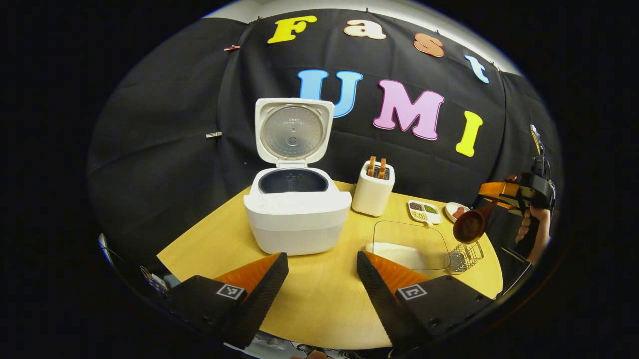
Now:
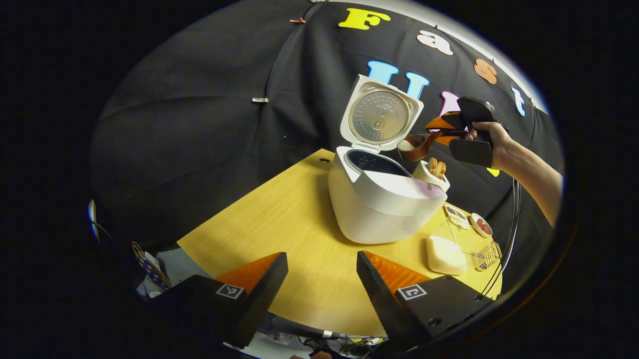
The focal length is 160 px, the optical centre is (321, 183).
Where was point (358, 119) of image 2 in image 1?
[271, 140]
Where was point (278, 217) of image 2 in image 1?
[219, 236]
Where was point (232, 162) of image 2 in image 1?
[204, 193]
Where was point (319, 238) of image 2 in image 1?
[245, 251]
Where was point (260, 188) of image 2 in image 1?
[211, 214]
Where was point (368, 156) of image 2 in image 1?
[294, 172]
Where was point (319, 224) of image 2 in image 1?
[249, 240]
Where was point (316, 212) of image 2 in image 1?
[249, 230]
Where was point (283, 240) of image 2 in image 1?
[219, 254]
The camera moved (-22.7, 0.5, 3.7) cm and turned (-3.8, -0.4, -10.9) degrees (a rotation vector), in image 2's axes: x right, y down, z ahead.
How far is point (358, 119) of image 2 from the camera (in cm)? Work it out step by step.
In image 1: (271, 140)
Lens distortion: too large to triangulate
Estimated depth ≈ 42.7 cm
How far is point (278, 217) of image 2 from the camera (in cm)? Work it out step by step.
In image 1: (219, 236)
Lens distortion: too large to triangulate
Estimated depth ≈ 35.3 cm
